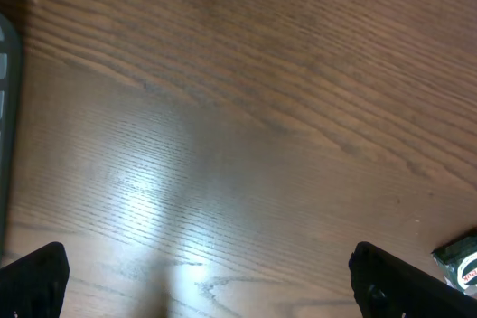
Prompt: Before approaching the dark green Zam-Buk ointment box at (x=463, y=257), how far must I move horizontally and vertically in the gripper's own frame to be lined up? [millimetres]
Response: 304 mm right, 186 mm down.

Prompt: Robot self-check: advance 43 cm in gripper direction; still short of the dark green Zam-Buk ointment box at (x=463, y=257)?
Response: no

